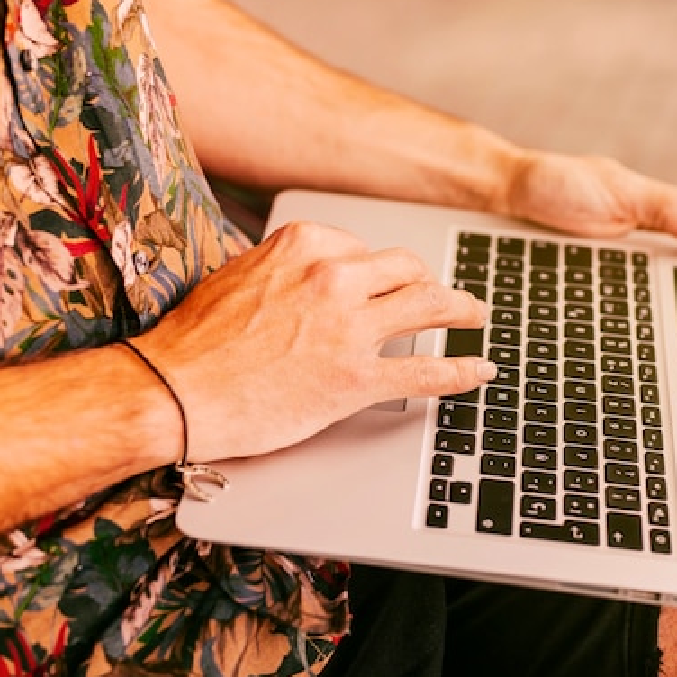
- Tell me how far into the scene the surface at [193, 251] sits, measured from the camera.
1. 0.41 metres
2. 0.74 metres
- 2. 0.74 metres
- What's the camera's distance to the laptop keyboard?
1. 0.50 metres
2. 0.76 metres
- 2. 0.76 metres
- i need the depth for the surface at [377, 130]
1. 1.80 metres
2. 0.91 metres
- 2. 0.91 metres
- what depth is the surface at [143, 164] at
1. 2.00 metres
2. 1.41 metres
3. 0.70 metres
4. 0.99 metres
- 3. 0.70 metres
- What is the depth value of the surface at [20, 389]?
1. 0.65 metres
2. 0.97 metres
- 1. 0.65 metres
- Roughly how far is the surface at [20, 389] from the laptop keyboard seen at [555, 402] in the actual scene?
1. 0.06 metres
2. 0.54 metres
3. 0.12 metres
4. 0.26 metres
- 4. 0.26 metres
